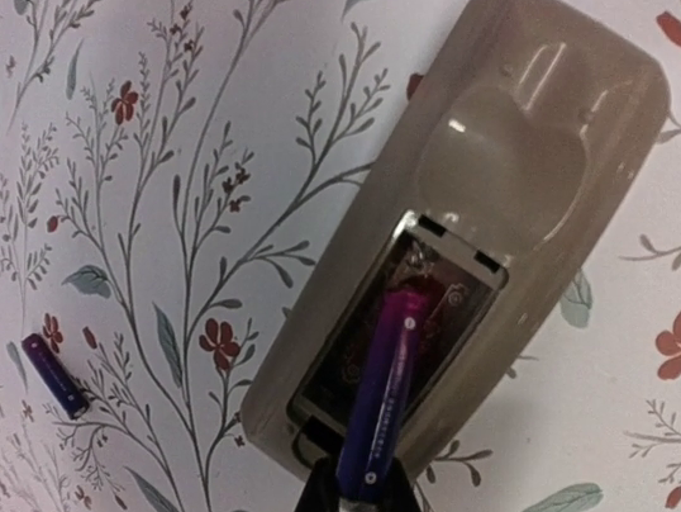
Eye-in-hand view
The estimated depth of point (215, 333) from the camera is 0.128 metres.
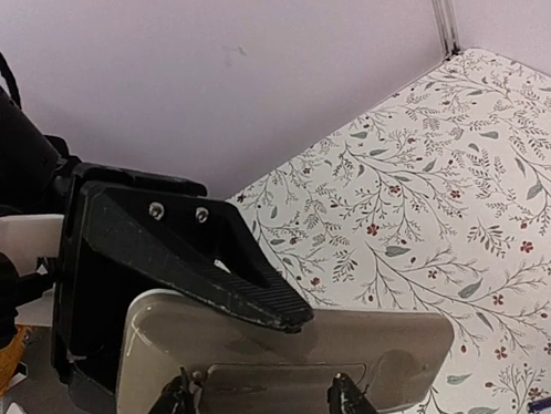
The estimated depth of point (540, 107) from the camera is 0.505 metres.
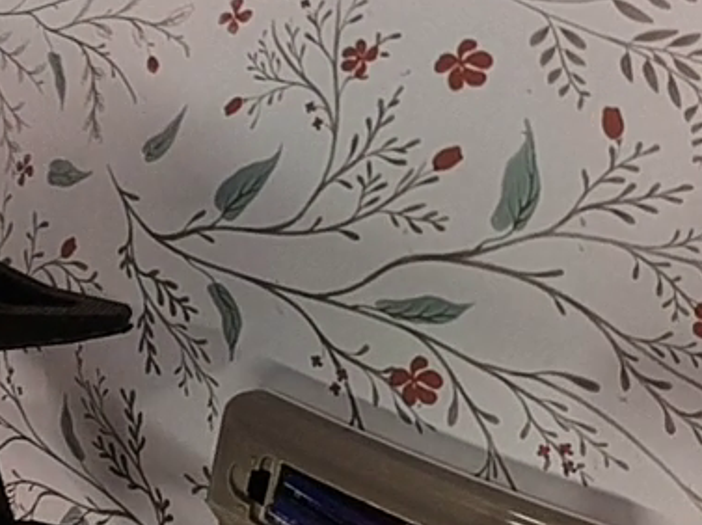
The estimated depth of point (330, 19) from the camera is 0.205 metres.
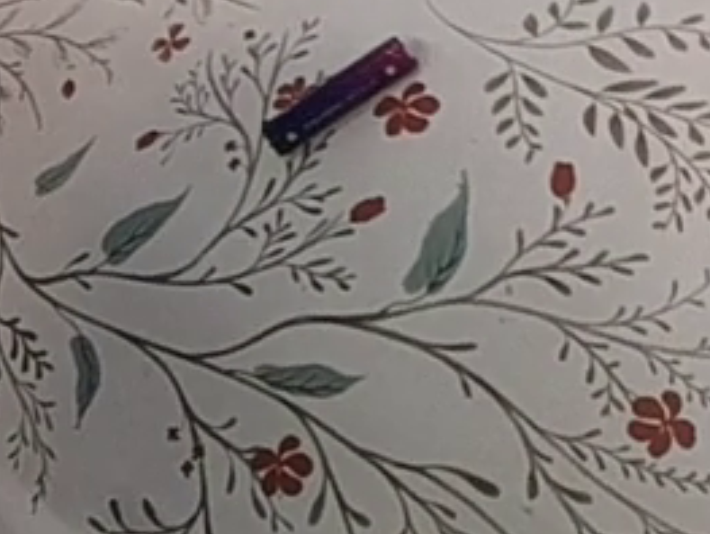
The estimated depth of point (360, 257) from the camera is 0.226 metres.
